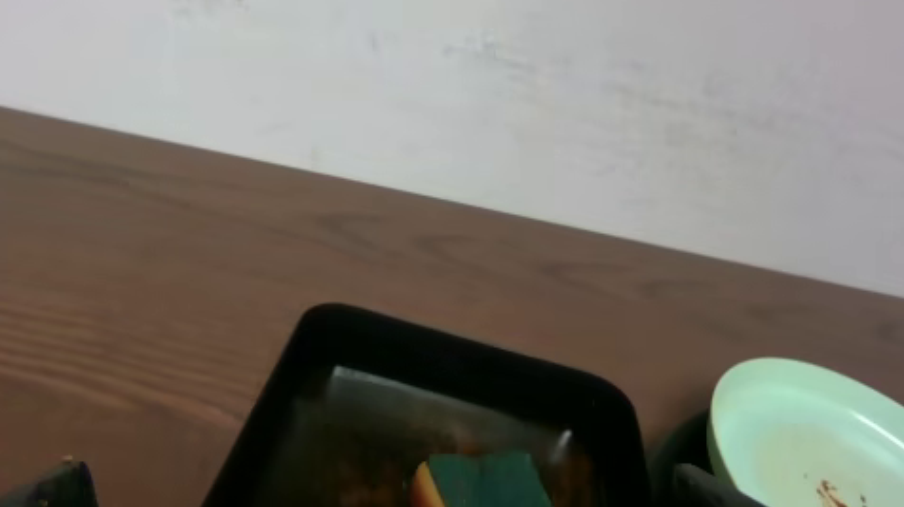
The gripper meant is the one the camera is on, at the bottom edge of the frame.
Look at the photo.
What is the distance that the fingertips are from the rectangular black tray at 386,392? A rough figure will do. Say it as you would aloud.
ten inches
